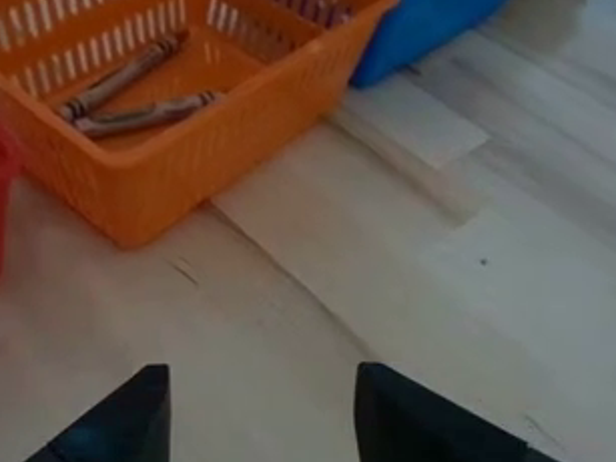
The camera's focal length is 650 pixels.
The point at <303, 388> is how far from the camera, in inches?
8.2 inches

What is the distance between the camera and the point at <179, 442>, in inches?
7.3 inches

Depth reading at the point at <446, 183>, in inches?
11.5 inches

How much extra distance from the camera does the point at <452, 55> have compared with the point at <301, 103>, in inches?
4.0 inches

How much distance lies between the point at <301, 103> and the point at <386, 17>, point to point, in inches?
2.2 inches

So how far away from us is the point at <598, 316> in this picture, in inches?
10.1 inches

